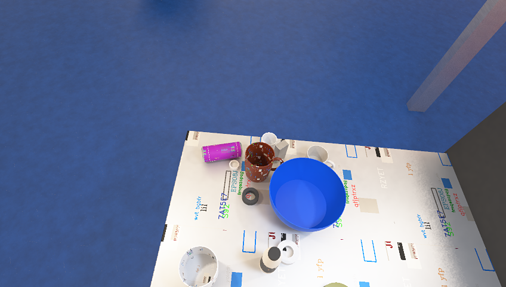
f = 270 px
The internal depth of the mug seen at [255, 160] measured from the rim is 11.2 cm.
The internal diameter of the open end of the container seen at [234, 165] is 2.5 cm.
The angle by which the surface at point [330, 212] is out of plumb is 28°.
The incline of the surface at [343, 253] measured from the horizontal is 0°.
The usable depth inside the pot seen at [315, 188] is 9.3 cm.
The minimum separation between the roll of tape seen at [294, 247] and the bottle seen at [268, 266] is 0.8 cm.
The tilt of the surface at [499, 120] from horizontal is 90°.
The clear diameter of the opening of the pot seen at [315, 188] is 22.1 cm.
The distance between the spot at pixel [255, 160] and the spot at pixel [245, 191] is 12.2 cm.
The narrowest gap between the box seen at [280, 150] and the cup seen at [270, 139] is 2.5 cm.
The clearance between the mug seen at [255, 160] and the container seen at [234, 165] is 2.2 cm.
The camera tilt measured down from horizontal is 56°.
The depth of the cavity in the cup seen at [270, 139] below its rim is 4.0 cm.
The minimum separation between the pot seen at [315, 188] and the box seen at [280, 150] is 4.9 cm.
